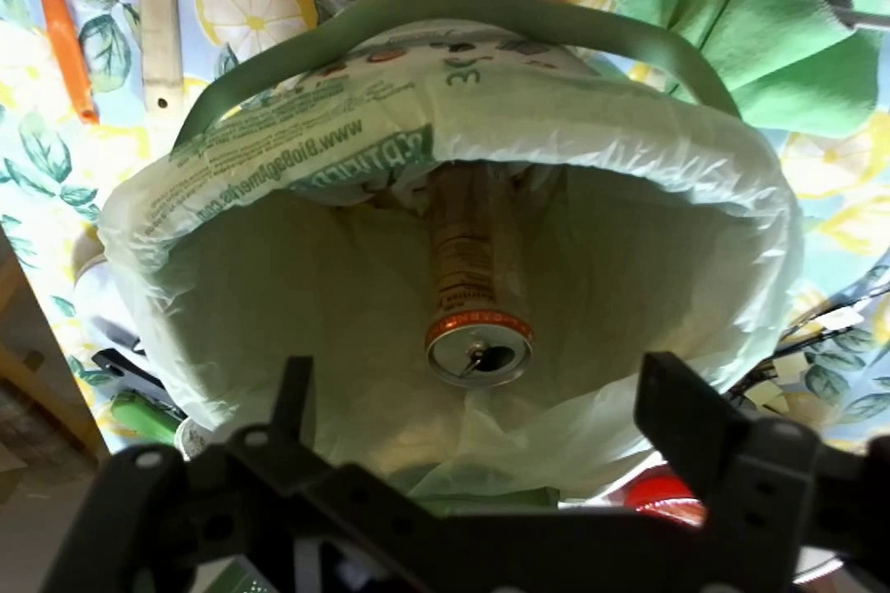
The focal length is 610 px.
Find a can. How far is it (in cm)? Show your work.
Position in the image: (478, 336)
Edges: (433, 275), (523, 275)
Size in the image = 523 - 433 = 90 px
Actual size ≈ 4.6 cm
Distance from the camera = focal length * actual size / size in the image = 610 * 4.6 / 90 = 31.2 cm
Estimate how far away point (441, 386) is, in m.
0.319
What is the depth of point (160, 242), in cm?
25.7
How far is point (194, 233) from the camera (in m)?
0.278
